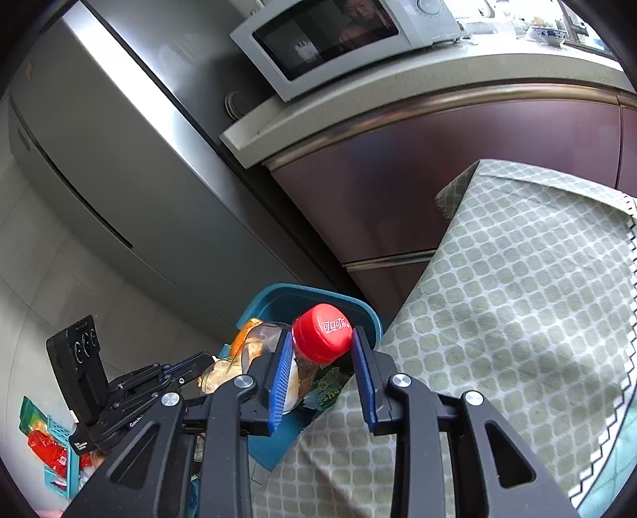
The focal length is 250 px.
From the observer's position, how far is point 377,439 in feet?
0.348

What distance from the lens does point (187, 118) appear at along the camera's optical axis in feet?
1.069

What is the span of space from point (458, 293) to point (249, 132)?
1.525ft

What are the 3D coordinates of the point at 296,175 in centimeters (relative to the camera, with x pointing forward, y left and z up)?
(42.4, 4.5, 18.5)

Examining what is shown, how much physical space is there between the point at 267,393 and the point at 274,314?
258 mm

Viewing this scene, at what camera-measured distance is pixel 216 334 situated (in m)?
1.167

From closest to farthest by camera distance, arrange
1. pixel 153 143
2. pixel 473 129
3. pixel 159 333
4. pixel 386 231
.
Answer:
pixel 473 129, pixel 153 143, pixel 386 231, pixel 159 333

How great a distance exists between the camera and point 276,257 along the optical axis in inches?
19.59

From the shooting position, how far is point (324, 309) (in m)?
0.130

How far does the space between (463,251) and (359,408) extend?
0.388 feet

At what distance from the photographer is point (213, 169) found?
0.376m

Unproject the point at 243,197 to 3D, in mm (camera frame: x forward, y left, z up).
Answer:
(431, 146, 148)

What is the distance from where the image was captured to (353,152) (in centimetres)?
35.6

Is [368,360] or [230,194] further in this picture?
[230,194]

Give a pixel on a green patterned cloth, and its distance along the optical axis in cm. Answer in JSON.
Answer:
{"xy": [517, 318], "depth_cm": 10.0}

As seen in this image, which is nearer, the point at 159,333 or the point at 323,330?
the point at 323,330

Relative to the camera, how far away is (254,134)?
16.30 inches

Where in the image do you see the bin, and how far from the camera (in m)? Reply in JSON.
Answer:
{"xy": [302, 297], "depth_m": 0.292}

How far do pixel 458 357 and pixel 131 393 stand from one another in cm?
29.3
